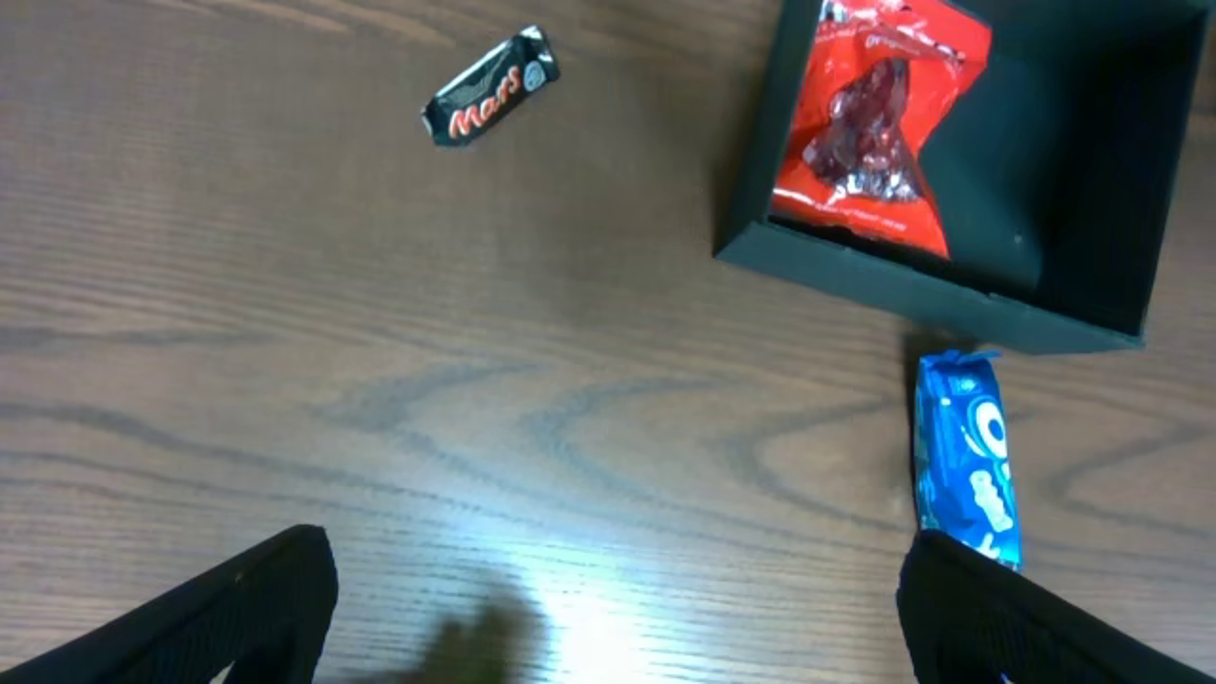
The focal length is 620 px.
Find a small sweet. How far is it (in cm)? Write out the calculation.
Pixel: (513, 73)
Opposite edges: (429, 134), (549, 46)
Apparent span = sqrt((549 - 429)^2 + (134 - 46)^2) = 149 px
Physical span: about 8.3 cm
Distance from the camera = focal length * physical span / apparent span = 620 * 8.3 / 149 = 34.5 cm
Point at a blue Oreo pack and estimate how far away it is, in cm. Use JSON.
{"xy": [964, 477], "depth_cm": 32.3}
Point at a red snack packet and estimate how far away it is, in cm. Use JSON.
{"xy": [897, 63], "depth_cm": 33.0}
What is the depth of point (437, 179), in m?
0.352
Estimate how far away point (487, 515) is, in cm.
34.1
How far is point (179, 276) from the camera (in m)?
0.337
